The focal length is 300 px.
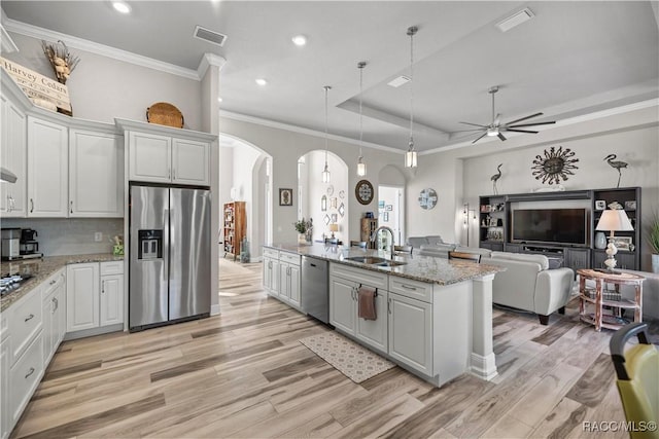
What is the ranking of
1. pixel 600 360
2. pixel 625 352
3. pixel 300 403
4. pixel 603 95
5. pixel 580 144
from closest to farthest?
pixel 625 352 < pixel 300 403 < pixel 600 360 < pixel 603 95 < pixel 580 144

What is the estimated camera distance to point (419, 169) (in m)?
9.38

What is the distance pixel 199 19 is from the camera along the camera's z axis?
3.15 meters

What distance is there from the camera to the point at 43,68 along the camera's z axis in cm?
339

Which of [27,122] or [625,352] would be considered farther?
[27,122]

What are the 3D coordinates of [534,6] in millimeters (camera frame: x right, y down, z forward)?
(2058, -2136, 2975)

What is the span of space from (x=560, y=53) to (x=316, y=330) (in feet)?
15.4

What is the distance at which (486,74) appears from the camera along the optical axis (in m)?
4.45

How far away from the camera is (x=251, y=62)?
13.2ft

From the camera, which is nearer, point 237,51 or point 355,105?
point 237,51

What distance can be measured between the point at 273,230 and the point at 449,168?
5306 mm

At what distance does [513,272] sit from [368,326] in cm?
229

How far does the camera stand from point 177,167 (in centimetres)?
370

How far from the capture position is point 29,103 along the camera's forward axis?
2.73 m

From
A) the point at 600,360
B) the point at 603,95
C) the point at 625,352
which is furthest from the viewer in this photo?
the point at 603,95

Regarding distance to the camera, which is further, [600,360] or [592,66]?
[592,66]

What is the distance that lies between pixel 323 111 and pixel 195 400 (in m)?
5.15

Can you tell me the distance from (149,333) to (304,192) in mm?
7961

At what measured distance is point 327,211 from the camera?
9562 millimetres

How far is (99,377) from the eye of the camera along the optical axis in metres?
2.49

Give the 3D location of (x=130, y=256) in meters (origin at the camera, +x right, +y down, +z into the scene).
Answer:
(-2.26, 0.42, 3.37)

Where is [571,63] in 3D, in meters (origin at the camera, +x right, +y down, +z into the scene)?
(3.35, -2.16, 4.10)

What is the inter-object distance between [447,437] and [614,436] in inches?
41.6
